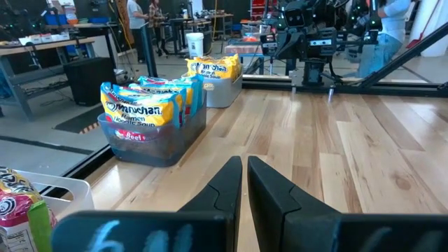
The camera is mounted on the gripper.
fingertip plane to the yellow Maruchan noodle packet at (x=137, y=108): 24 centimetres
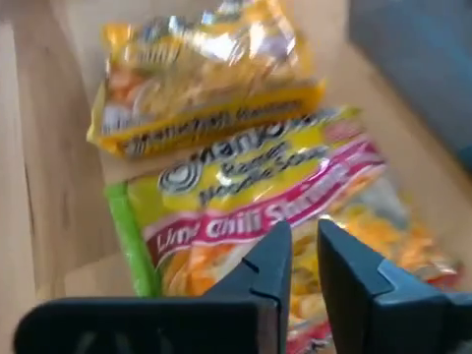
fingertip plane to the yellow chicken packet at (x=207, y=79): 8 centimetres
